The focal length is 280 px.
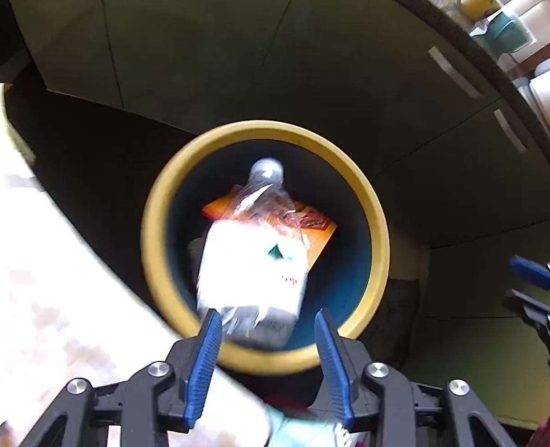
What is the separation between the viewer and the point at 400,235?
107.0cm

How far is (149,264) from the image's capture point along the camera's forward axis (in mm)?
197

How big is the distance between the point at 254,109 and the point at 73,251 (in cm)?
60.2

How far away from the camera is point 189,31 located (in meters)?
0.47

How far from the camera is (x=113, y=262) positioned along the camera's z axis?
0.73 meters

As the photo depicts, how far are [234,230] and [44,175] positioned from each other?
92.5 cm

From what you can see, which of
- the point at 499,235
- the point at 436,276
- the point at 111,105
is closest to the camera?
the point at 499,235

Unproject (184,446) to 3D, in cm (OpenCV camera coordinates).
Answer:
(-5.9, 14.4, 13.1)

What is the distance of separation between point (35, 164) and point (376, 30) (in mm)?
1082

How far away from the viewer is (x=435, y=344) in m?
0.85

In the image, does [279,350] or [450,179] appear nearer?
[279,350]

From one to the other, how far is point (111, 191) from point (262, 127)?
722mm

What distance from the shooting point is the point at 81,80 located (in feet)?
2.19

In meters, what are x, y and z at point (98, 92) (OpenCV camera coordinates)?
(-0.580, -0.457, 0.723)

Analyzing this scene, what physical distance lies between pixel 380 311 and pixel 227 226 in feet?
3.13

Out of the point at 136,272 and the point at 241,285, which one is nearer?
the point at 241,285

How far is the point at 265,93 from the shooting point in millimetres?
607

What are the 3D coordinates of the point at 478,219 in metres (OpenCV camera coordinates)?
(0.654, -0.030, 0.721)

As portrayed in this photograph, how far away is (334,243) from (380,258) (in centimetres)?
7.0

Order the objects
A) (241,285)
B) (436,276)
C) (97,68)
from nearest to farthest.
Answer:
(241,285)
(97,68)
(436,276)

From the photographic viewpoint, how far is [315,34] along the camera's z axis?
0.41 m

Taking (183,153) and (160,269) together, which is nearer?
(160,269)

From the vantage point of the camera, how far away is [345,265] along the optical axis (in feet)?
0.99
